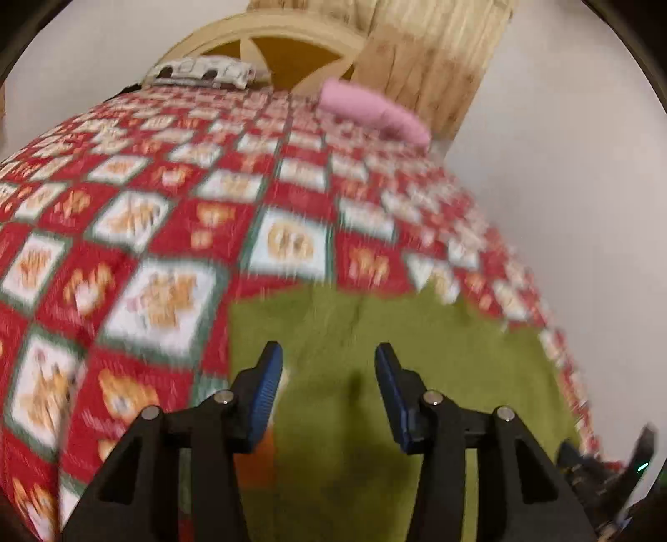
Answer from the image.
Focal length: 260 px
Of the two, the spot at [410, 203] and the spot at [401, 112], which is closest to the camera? the spot at [410, 203]
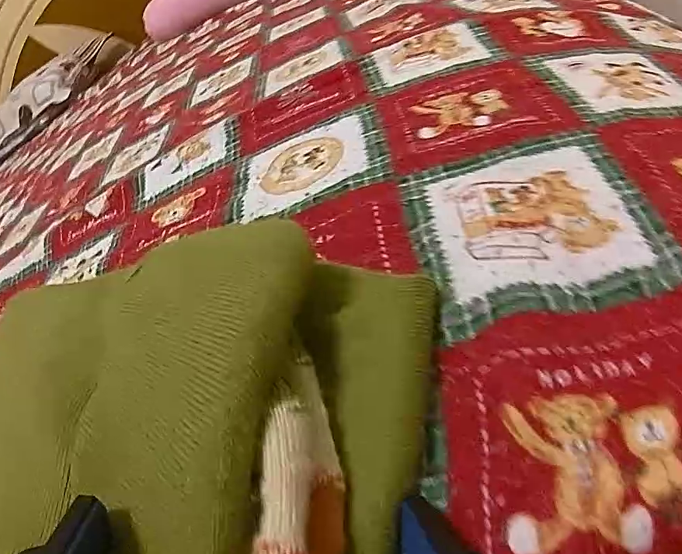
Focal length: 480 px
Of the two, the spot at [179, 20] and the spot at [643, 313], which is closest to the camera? the spot at [643, 313]
